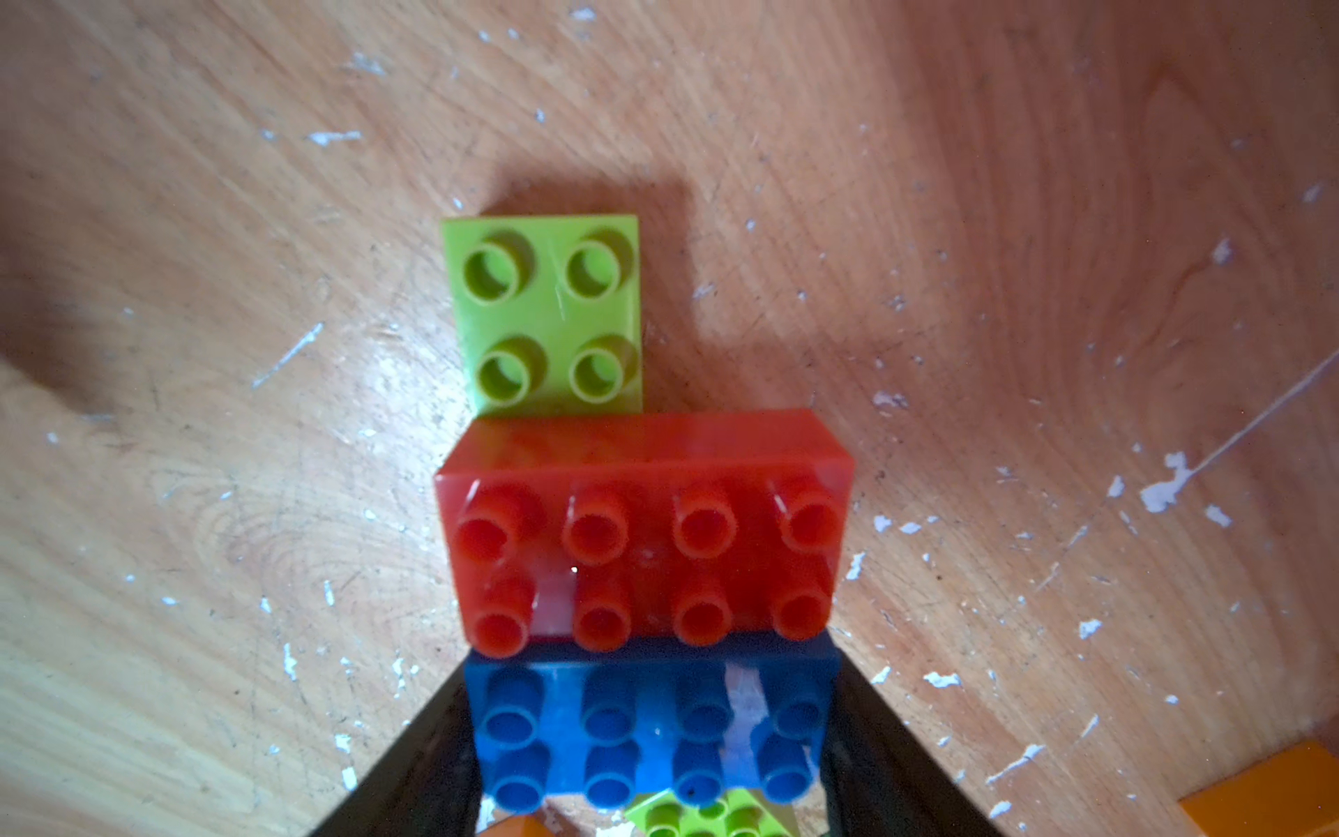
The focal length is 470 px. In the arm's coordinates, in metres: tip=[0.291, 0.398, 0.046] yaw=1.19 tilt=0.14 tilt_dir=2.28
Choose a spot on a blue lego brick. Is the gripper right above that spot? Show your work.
Blue lego brick: pixel (736, 716)
Where the gripper would land: (651, 571)
Offset right in the image ~ 0.012 m
Offset up in the image ~ 0.008 m (measured in the arm's xy plane; from this camera angle, the point appears below the landing spot)
Image right, in the arm's axes = (cos(yaw), sin(yaw)) = (cos(1.19), sin(1.19)) = (0.372, 0.928)
Image up, in the arm's axes = (-sin(yaw), cos(yaw)) = (-0.928, 0.372)
Move = offset right * image right + offset up * image up = 0.012 * (0.372, 0.928) + 0.008 * (-0.928, 0.372) = (-0.003, 0.014) m
Goal = tip + move = (0.291, 0.398) + (-0.003, 0.014) = (0.288, 0.412) m
Length of the move = sqrt((-0.003)**2 + 0.014**2) = 0.014 m
Lined up (within 0.02 m)? 0.014 < 0.02, so yes
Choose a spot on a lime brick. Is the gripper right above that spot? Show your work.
Lime brick: pixel (546, 277)
Where the gripper would land: (651, 571)
Offset right in the image ~ -0.020 m
Offset up in the image ~ 0.073 m
Image right, in the arm's axes = (cos(yaw), sin(yaw)) = (cos(1.19), sin(1.19)) = (0.372, 0.928)
Image up, in the arm's axes = (-sin(yaw), cos(yaw)) = (-0.928, 0.372)
Move = offset right * image right + offset up * image up = -0.020 * (0.372, 0.928) + 0.073 * (-0.928, 0.372) = (-0.075, 0.009) m
Goal = tip + move = (0.291, 0.398) + (-0.075, 0.009) = (0.216, 0.407) m
Length of the move = sqrt((-0.075)**2 + 0.009**2) = 0.076 m
Lined up (within 0.02 m)? 0.076 >= 0.02, so no
